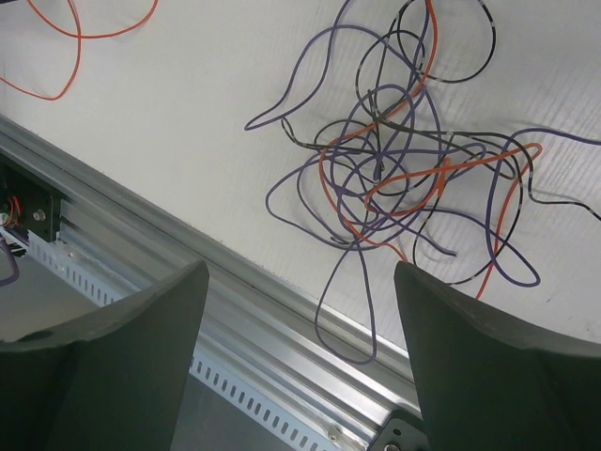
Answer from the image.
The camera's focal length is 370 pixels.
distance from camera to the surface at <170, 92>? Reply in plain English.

The surface at <170, 92> sits about 0.31 m away.

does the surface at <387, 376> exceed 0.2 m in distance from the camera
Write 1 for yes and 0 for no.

1

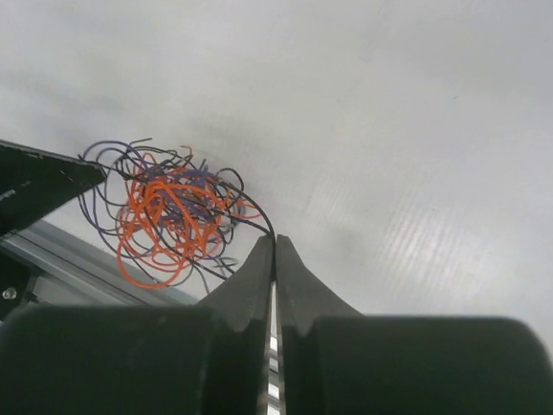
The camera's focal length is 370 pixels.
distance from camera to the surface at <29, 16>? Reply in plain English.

The surface at <29, 16> sits about 0.43 m away.

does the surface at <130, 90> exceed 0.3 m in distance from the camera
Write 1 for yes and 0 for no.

1

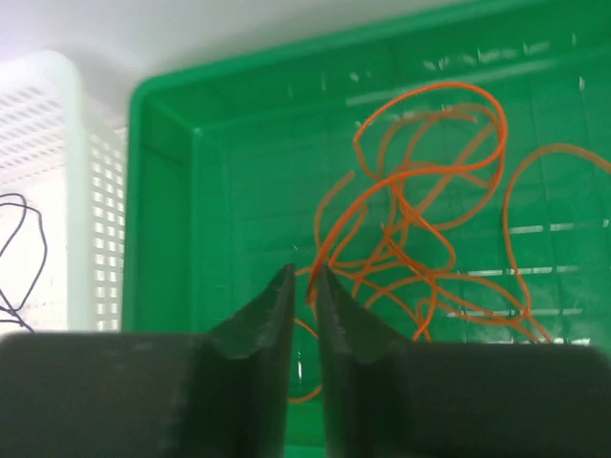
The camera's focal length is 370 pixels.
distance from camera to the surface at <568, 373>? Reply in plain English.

The surface at <568, 373> sits about 0.03 m away.

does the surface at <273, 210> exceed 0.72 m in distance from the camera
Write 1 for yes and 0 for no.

0

